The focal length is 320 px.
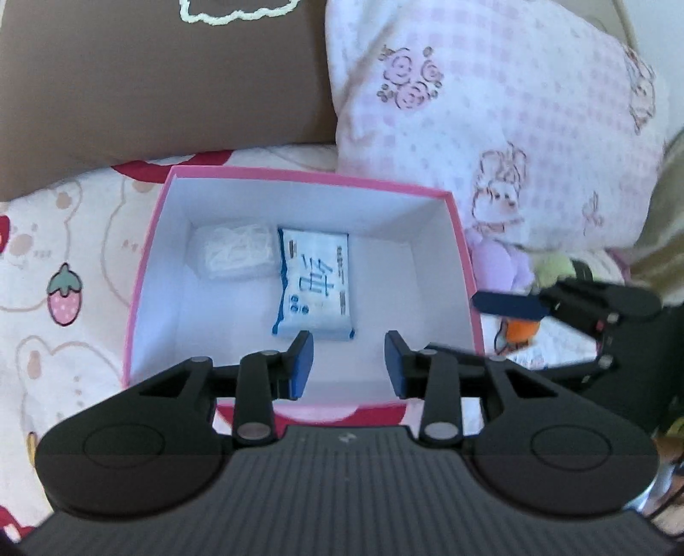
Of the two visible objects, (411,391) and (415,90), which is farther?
(415,90)

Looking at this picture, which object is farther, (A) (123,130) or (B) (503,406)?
(A) (123,130)

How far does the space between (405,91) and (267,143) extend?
201mm

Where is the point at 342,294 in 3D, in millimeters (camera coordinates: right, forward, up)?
(-3, 340, -32)

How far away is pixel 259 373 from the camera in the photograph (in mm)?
87

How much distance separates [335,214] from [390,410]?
0.22 metres

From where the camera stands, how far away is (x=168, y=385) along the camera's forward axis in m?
0.08

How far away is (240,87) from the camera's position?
0.32 m

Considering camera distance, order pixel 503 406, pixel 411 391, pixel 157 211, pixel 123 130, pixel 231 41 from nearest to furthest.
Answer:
pixel 503 406
pixel 411 391
pixel 157 211
pixel 231 41
pixel 123 130

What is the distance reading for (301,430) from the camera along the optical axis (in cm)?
6.0

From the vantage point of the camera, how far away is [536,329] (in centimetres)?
36.4

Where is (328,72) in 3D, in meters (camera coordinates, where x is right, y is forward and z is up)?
(-0.018, 0.314, 0.215)

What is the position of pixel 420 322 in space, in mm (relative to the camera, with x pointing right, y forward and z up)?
(88, 361, -68)

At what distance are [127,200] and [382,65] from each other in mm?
354

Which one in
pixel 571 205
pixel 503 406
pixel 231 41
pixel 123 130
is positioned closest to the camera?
pixel 503 406

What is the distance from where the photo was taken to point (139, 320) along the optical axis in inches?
8.17

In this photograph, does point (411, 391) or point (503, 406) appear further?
point (411, 391)

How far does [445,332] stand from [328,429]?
275mm

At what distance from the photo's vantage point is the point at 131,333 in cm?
19.6

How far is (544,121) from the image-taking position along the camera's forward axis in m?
0.33

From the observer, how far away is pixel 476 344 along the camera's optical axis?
255mm

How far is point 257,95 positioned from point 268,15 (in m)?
0.10
